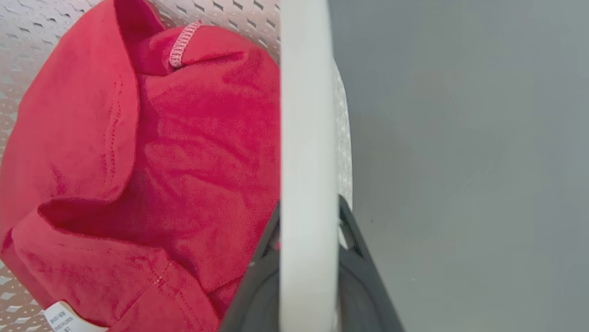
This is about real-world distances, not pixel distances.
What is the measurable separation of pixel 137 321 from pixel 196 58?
0.426 feet

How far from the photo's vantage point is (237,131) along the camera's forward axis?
0.555ft

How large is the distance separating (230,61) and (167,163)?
2.29 inches

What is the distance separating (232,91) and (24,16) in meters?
0.128

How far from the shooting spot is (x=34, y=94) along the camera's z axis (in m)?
0.185

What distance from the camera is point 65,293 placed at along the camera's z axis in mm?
168

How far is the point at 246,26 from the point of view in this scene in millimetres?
170

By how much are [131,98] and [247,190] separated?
0.234ft

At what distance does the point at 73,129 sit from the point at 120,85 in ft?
0.102

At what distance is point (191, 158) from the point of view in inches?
6.72

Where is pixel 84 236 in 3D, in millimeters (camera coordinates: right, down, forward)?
(-94, 32, 158)

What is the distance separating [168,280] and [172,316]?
17 millimetres

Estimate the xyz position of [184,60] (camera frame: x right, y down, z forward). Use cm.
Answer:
(-5.5, -5.3, 17.1)

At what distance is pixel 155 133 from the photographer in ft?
0.560

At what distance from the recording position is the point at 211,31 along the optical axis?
169mm

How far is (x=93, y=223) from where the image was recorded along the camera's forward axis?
0.169m

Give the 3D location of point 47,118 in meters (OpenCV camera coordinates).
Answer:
(-0.126, -0.024, 0.175)

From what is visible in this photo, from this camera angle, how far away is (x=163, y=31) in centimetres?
17.2
